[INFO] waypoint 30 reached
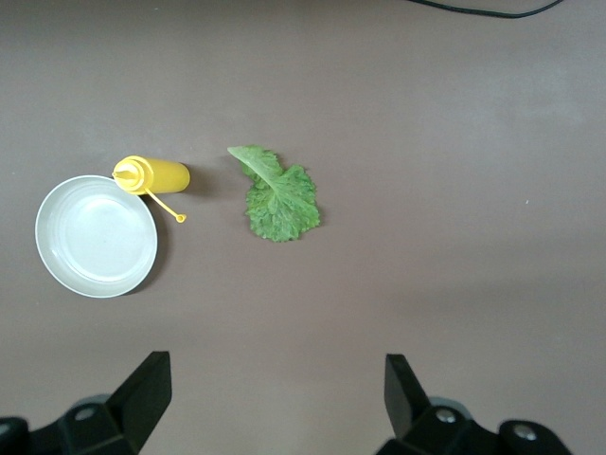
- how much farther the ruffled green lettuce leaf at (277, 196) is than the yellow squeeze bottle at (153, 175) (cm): 10.8
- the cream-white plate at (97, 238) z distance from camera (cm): 59.7
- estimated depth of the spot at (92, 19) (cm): 55.6
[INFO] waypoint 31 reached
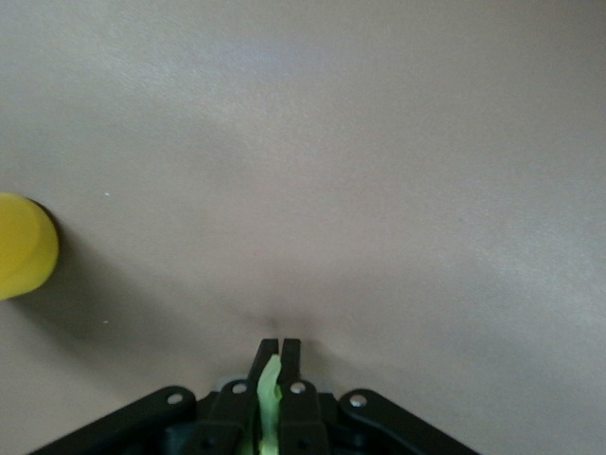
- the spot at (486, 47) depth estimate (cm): 15.6
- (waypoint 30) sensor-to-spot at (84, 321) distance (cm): 62.6
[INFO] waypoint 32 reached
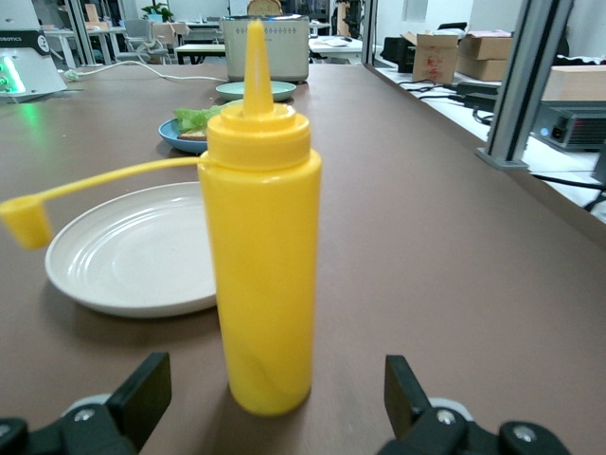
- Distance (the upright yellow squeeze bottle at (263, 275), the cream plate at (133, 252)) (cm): 21.4
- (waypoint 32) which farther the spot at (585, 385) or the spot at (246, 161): spot at (585, 385)
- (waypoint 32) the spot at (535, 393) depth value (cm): 20.5
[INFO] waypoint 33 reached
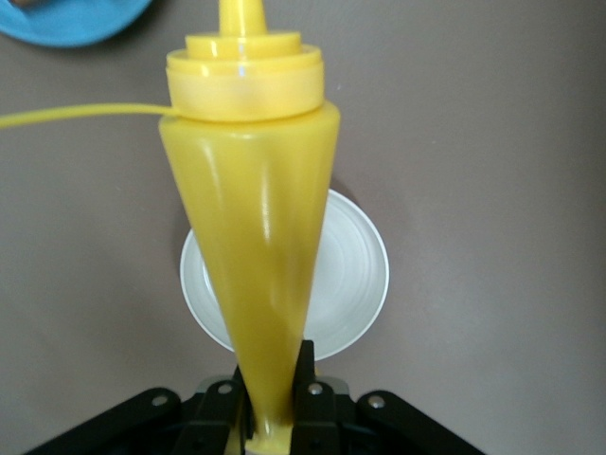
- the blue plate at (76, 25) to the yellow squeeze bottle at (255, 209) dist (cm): 27.3
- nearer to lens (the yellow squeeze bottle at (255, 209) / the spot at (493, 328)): yellow squeeze bottle at (255, 209)
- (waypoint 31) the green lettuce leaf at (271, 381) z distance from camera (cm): 13.0
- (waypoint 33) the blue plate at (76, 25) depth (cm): 26.2
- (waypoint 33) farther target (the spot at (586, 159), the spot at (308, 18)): spot at (586, 159)
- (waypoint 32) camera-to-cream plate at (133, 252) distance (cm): 31.2
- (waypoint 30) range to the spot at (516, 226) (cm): 57.4
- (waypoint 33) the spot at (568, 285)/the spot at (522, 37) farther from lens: spot at (568, 285)
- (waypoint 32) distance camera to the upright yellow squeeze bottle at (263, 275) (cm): 14.3
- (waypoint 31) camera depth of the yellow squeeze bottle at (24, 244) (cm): 14.9
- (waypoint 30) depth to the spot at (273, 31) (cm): 54.8
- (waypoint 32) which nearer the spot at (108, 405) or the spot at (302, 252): spot at (108, 405)
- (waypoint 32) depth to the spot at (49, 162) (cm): 52.6
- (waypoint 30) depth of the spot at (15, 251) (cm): 61.4
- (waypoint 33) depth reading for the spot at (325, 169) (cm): 17.3
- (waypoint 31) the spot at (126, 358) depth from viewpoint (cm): 17.3
